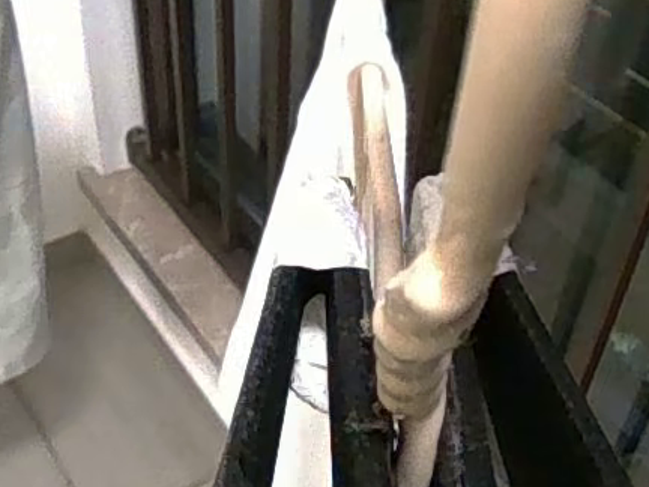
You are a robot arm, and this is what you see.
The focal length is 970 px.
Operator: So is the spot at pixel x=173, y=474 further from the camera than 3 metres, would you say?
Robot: No.
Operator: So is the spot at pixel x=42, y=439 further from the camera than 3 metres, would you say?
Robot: No.
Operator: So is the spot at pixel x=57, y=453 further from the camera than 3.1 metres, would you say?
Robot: No.
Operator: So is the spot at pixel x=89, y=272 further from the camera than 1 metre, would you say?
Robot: Yes.
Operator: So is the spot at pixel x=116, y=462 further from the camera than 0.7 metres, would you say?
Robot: Yes.
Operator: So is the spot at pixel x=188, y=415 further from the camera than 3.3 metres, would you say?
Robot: No.
